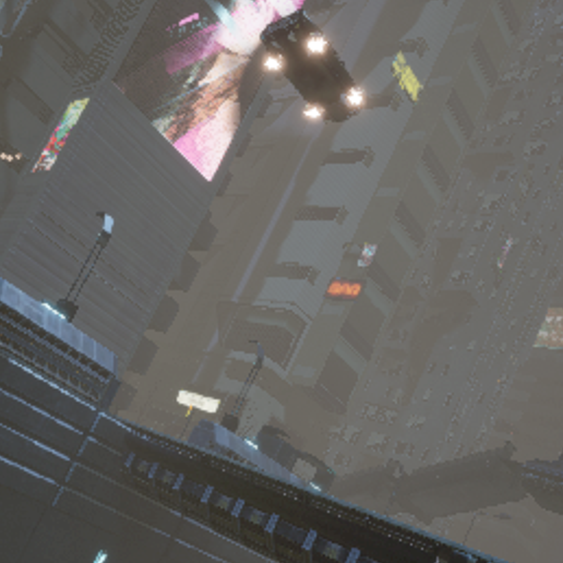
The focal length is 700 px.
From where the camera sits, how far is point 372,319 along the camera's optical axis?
211 ft

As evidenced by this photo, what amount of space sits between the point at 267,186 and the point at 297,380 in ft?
70.0

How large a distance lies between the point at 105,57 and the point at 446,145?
136ft

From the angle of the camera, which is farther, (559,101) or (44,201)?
(559,101)

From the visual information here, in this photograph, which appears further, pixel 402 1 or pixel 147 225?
pixel 402 1

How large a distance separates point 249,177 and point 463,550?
6055cm

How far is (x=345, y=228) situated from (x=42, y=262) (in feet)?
118

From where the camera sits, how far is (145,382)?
215ft

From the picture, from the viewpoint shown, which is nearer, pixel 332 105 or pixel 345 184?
pixel 332 105

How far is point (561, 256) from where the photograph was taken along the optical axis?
84.5m

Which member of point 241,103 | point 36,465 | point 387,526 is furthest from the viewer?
point 241,103

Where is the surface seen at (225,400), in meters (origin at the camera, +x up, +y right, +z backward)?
(-10.28, -4.96, -58.65)

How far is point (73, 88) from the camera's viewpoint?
36.9 meters

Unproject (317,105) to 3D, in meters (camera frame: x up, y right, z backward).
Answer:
(5.92, 0.99, -26.14)

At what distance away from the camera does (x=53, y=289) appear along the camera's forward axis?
33.5 metres

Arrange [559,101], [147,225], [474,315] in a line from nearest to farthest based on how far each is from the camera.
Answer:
1. [147,225]
2. [474,315]
3. [559,101]

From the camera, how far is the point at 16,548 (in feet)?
68.6

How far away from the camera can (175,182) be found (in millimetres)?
38944

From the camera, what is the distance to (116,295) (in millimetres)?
36397

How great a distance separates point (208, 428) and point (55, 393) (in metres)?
8.91

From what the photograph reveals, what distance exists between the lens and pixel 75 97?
36.4 meters

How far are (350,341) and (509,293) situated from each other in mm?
22585

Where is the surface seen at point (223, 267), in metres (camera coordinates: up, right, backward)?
(1.06, -5.99, -68.28)
